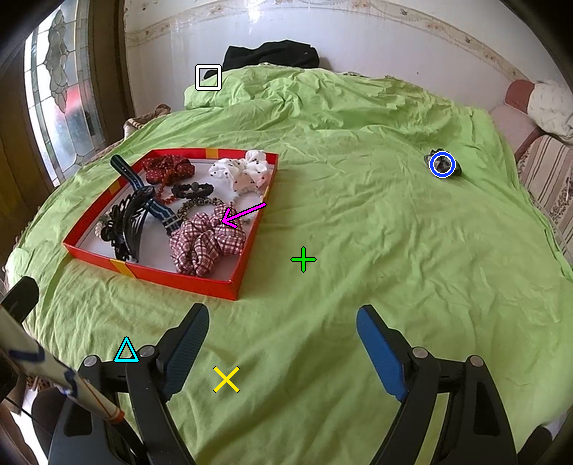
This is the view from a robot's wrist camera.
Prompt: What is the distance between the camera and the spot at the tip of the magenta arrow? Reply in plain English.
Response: Looks like 0.202 meters.

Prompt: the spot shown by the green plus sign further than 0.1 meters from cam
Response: Yes

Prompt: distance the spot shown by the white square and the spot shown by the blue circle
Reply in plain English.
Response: I'd say 0.815 meters.

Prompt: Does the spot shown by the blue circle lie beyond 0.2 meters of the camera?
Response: Yes

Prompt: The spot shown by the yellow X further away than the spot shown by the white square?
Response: No

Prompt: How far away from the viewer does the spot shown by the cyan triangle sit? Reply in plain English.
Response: Depth: 0.143 meters.

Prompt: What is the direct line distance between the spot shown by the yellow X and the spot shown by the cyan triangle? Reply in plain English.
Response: 0.098 meters or so.

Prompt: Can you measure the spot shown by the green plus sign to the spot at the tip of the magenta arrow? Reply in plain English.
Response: My estimate is 0.091 meters.

